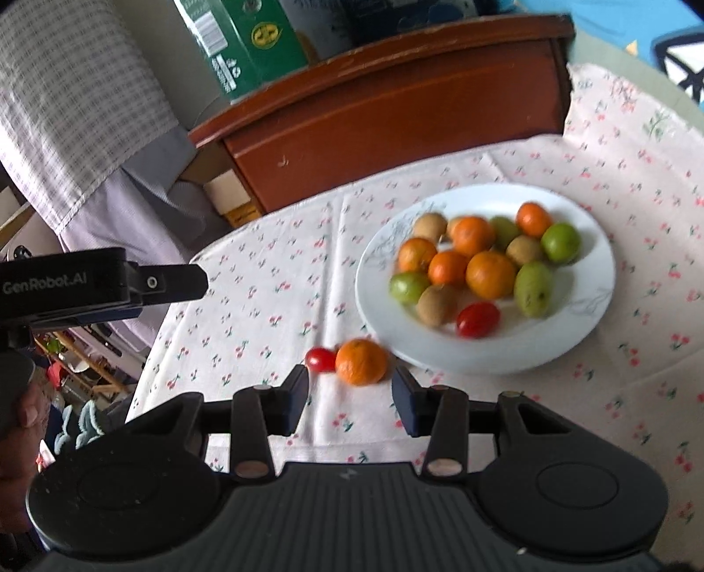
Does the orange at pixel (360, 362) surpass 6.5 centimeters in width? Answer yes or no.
no
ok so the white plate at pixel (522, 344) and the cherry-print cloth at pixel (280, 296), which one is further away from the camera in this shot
the cherry-print cloth
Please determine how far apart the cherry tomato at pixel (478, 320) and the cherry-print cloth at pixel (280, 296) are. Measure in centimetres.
19.8 centimeters
